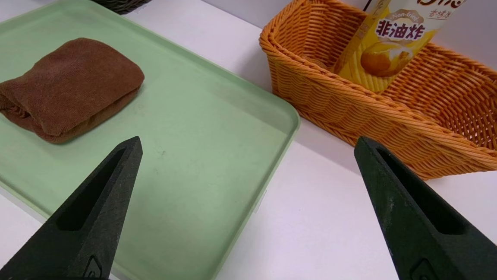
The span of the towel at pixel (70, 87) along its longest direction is 0.128 metres.
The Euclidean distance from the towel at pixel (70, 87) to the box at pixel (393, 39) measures 0.316 metres.
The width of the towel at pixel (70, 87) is 0.085 metres.
